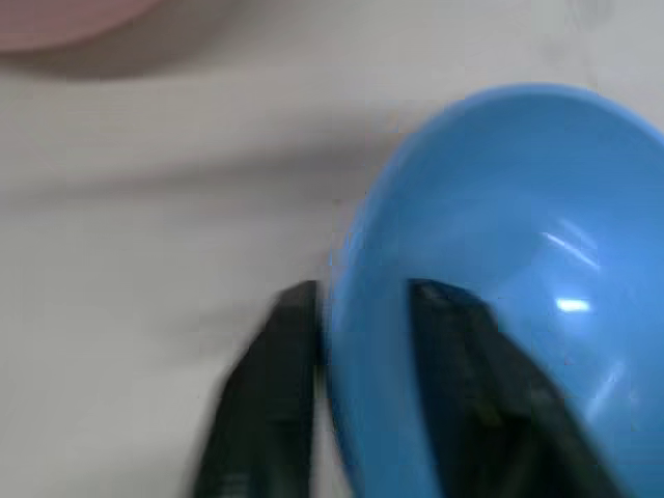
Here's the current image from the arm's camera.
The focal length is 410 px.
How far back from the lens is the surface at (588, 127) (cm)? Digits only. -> 11.0
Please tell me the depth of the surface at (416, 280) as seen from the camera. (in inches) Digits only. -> 3.4
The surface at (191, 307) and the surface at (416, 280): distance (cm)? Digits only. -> 7.8
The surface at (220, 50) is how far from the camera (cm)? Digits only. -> 14.8
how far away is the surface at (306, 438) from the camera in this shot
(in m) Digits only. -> 0.065
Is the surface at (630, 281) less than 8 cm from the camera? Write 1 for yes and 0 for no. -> 0
